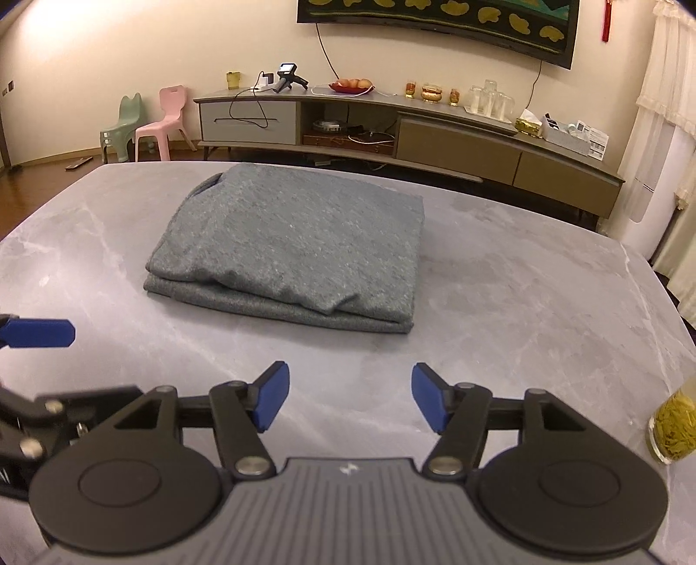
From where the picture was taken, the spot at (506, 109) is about 1.3 m away.
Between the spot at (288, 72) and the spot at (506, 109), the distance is 1.1 m.
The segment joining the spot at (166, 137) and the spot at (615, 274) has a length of 2.4 m.
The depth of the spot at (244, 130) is 1.5 m.
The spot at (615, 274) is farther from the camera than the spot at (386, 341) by 0.1 m.
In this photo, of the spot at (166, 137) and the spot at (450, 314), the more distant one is the spot at (166, 137).
